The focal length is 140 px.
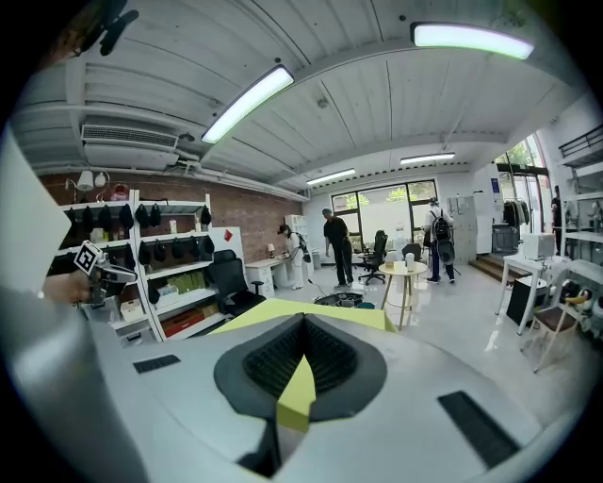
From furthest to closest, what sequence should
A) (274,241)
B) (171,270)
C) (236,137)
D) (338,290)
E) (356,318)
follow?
(274,241) > (338,290) > (236,137) > (171,270) > (356,318)

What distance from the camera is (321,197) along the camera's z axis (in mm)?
7267

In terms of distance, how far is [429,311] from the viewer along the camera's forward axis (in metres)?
2.15

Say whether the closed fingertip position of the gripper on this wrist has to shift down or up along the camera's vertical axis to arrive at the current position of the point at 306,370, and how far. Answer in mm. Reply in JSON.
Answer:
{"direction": "down", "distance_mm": 486}

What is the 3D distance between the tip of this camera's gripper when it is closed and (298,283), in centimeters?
474.0

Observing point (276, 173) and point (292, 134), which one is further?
point (276, 173)

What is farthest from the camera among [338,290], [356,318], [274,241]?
[274,241]

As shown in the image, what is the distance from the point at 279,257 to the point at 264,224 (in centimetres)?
130.1

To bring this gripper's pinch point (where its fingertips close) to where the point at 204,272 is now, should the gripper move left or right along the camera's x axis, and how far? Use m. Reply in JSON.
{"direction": "left", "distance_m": 2.012}

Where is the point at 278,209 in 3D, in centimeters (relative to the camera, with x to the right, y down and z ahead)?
(-98.9, -148.8, 603.0)

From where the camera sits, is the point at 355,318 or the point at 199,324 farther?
the point at 199,324

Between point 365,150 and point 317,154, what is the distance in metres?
1.34

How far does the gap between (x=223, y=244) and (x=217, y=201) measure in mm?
1610

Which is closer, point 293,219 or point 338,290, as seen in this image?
point 338,290

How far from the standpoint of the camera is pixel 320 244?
24.761ft

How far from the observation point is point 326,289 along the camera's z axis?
434.3 cm

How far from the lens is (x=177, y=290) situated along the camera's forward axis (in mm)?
1987

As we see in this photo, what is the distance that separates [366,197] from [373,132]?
3924 millimetres

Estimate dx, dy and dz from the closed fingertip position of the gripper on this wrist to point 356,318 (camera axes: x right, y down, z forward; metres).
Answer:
(0.365, 0.425, 0.755)

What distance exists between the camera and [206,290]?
8.278 ft

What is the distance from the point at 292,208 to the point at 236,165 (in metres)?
3.58

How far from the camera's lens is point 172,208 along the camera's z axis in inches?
83.45

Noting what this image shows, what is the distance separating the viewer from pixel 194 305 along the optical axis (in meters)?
2.71

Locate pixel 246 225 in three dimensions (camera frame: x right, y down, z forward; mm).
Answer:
(-1770, -611, 4472)

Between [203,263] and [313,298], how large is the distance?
2.77 metres

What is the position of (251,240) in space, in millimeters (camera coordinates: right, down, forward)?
(-1654, -162, 4612)

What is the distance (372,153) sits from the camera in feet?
10.75
